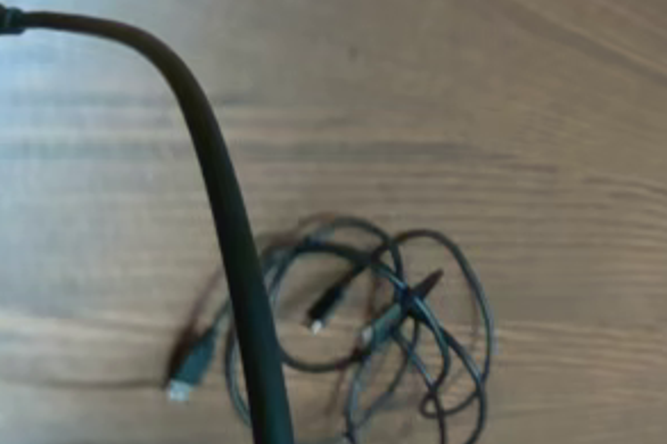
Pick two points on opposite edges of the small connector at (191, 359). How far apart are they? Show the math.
Physical span ≈ 4.3 cm
Edges: (171, 400), (206, 331)
Apparent span = √((206 − 171)² + (400 − 331)²) = 77 px
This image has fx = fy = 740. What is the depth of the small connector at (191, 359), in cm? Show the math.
Distance = focal length × physical span ÷ apparent span = 740 × 4.3 ÷ 77 = 41.3 cm
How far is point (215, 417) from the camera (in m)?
0.43
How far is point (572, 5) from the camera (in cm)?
50.6
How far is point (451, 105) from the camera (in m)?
0.47
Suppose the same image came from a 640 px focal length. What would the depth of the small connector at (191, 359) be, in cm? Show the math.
Distance = focal length × physical span ÷ apparent span = 640 × 4.3 ÷ 77 = 35.7 cm
